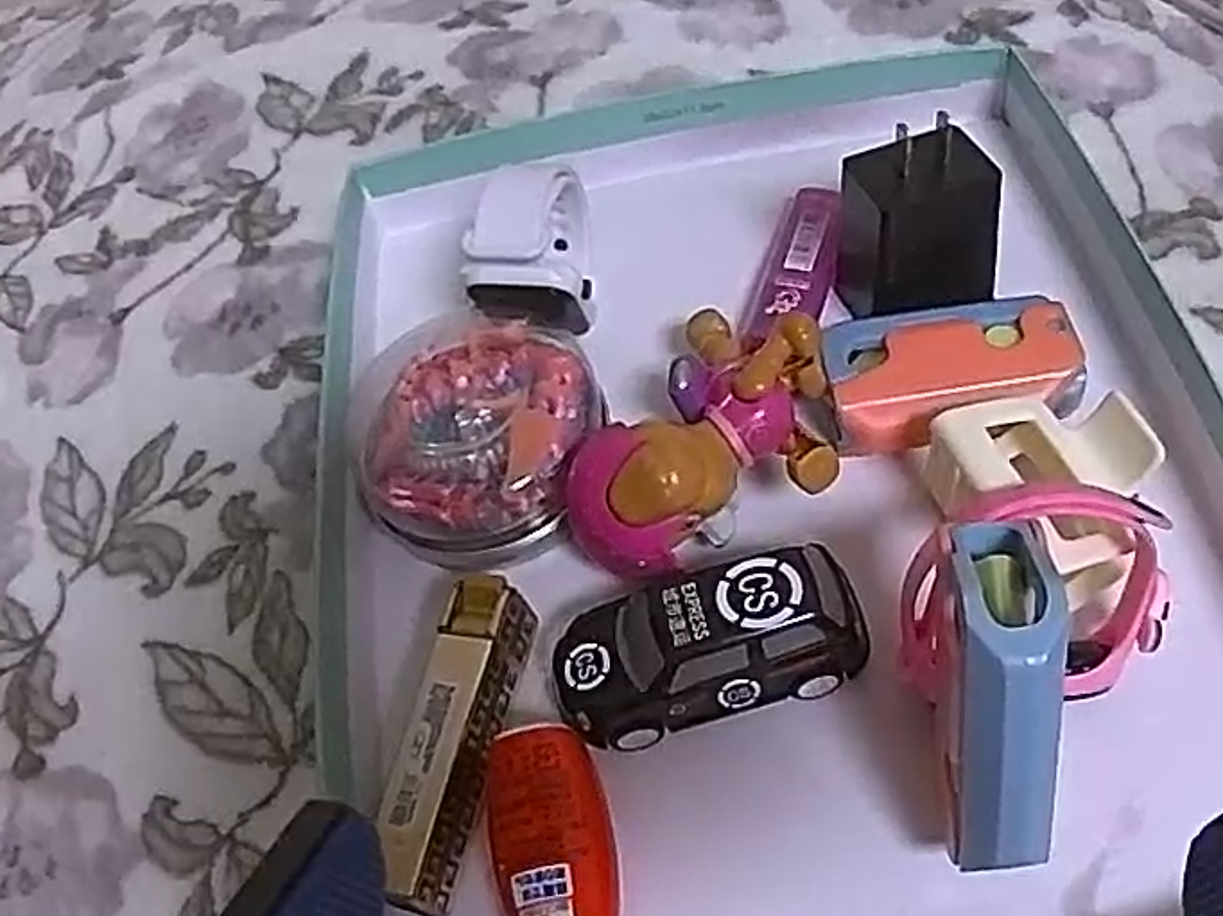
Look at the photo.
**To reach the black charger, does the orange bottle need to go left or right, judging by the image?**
right

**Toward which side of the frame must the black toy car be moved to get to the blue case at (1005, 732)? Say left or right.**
right

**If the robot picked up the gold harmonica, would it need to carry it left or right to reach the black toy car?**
right

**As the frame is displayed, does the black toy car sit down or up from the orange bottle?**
up

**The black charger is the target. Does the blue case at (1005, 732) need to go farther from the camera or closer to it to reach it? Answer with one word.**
farther

